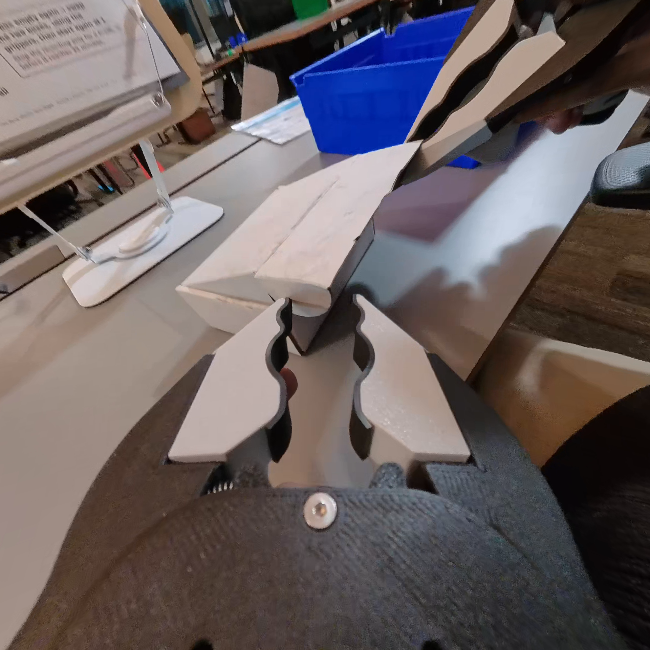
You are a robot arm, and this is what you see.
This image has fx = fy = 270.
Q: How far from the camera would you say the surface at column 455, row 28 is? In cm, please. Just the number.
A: 39
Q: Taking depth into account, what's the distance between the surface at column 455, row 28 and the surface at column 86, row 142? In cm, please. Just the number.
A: 50
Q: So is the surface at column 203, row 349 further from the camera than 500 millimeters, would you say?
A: No
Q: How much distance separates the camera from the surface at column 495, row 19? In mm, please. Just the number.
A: 162
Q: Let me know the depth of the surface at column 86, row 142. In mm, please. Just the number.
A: 258
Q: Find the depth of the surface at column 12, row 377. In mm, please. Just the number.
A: 287
